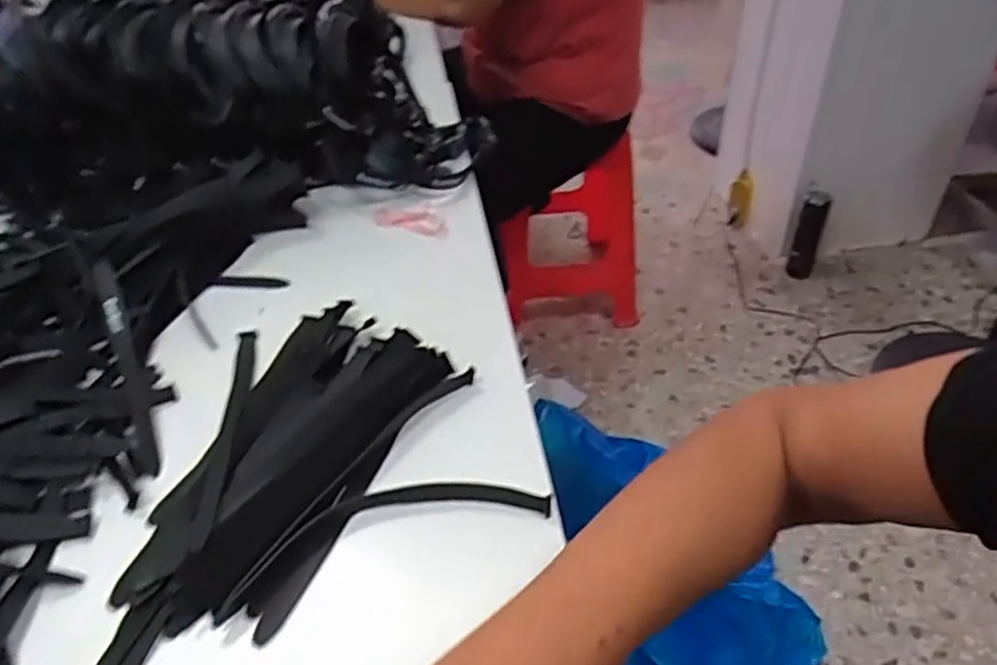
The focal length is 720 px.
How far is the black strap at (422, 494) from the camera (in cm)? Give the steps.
Edges: (253, 634), (551, 499)
True size ≈ 19.3 cm
Apparent size = sqrt((551 - 253)^2 + (634 - 499)^2) = 327 px
Depth = focal length * true size / apparent size = 720 * 19.3 / 327 = 42.5 cm
